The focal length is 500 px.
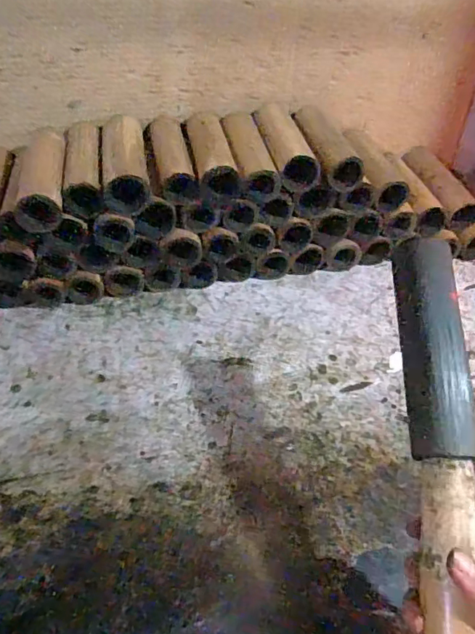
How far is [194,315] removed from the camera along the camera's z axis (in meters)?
0.712

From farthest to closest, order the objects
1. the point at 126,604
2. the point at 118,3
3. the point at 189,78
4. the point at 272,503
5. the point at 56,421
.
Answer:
1. the point at 189,78
2. the point at 118,3
3. the point at 56,421
4. the point at 272,503
5. the point at 126,604

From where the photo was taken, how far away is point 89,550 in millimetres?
470

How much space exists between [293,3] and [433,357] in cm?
57.2

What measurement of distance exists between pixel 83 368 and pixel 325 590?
1.242 ft

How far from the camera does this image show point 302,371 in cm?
64.1

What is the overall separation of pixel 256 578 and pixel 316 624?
63mm

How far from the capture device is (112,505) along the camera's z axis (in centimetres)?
50.5

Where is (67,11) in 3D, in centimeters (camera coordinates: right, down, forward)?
(-22.0, -39.7, 64.6)

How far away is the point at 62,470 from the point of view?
53.6cm

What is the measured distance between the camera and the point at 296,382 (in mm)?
628

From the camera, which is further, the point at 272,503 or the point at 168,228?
the point at 168,228

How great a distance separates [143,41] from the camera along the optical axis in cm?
69.4

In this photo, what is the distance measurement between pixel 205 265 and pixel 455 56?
0.500 meters

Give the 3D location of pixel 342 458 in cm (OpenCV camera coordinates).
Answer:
(11.7, 15.7, 55.4)

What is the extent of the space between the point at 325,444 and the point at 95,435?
0.860ft

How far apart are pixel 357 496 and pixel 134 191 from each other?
446 mm

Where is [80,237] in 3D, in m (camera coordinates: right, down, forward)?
(-0.205, -0.104, 0.652)

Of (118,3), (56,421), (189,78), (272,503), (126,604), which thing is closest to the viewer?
(126,604)

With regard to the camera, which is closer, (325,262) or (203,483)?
(203,483)

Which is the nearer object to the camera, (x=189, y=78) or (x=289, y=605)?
(x=289, y=605)

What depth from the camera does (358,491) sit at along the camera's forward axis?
0.523 meters

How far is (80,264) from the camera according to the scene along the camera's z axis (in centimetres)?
68.4
